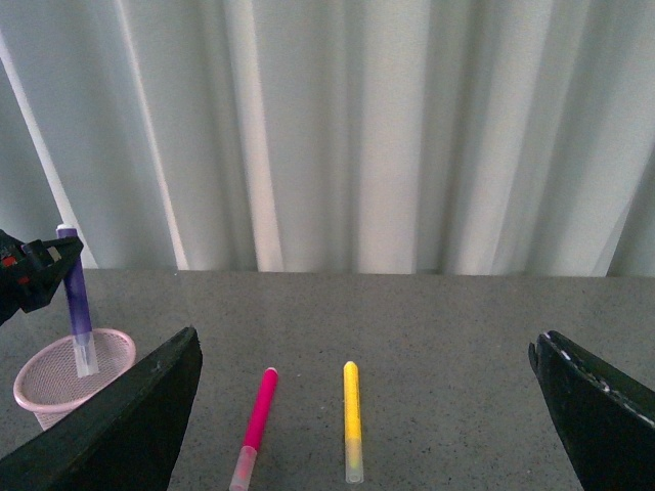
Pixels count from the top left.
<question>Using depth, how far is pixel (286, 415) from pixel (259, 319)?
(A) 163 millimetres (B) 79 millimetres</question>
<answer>(A) 163 millimetres</answer>
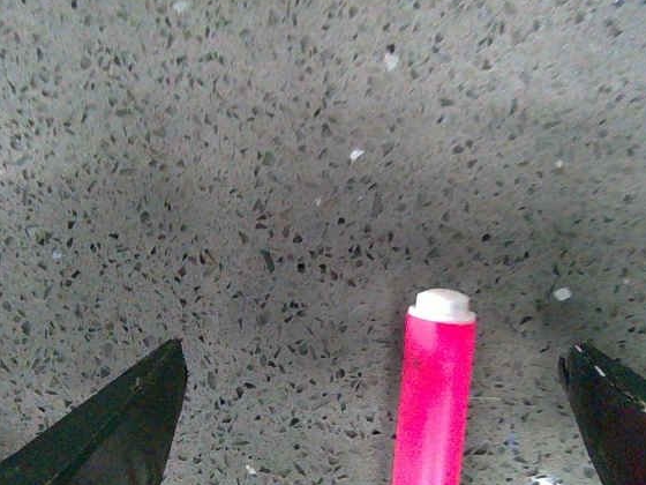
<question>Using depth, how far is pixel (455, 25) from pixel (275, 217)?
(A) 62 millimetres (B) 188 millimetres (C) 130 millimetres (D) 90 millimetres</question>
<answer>(A) 62 millimetres</answer>
